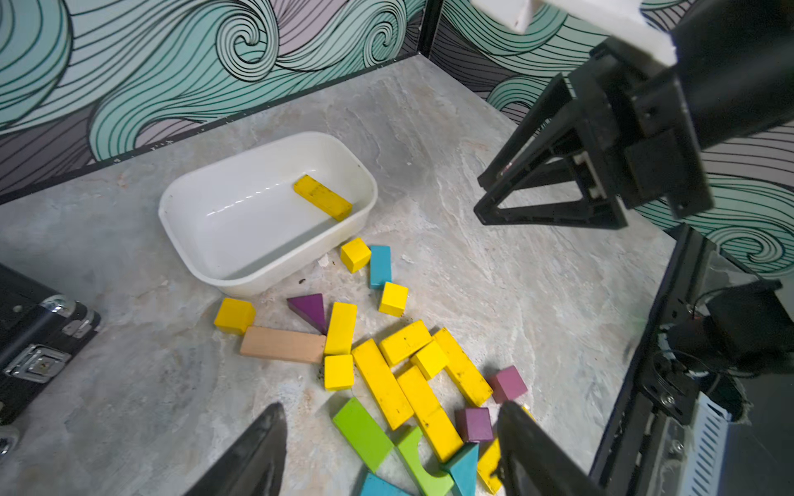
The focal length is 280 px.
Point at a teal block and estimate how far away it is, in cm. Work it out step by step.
Pixel: (461, 466)
Endpoints: (441, 467), (476, 470)
Apparent span = sqrt((476 - 441)^2 + (470 - 467)^2) = 35 px
Actual span: about 3.5 cm
Depth = focal length * actual span / apparent span = 280 * 3.5 / 35 = 28.0 cm
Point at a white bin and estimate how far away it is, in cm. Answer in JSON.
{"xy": [244, 230], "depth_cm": 38.7}
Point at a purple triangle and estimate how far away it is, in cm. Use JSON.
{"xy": [307, 305], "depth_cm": 32.6}
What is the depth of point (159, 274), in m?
0.340
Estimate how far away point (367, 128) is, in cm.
54.2
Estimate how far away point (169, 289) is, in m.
0.334
